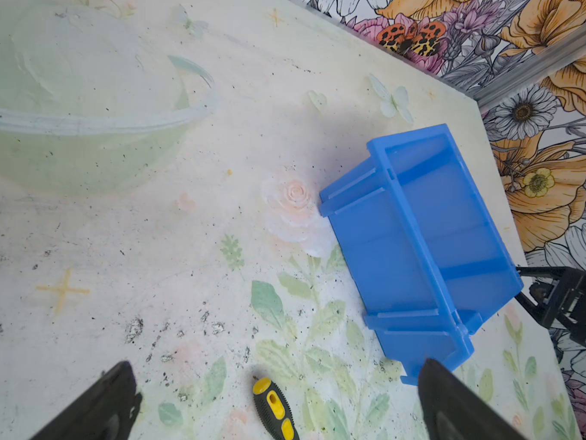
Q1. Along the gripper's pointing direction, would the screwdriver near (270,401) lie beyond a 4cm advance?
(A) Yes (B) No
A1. (A) Yes

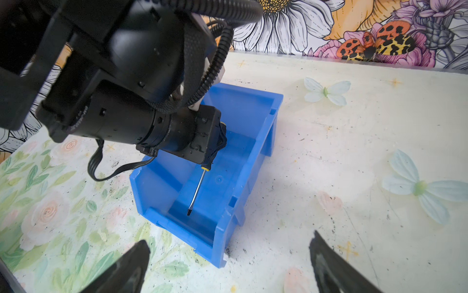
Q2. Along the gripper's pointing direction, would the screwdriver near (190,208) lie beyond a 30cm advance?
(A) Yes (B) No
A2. (B) No

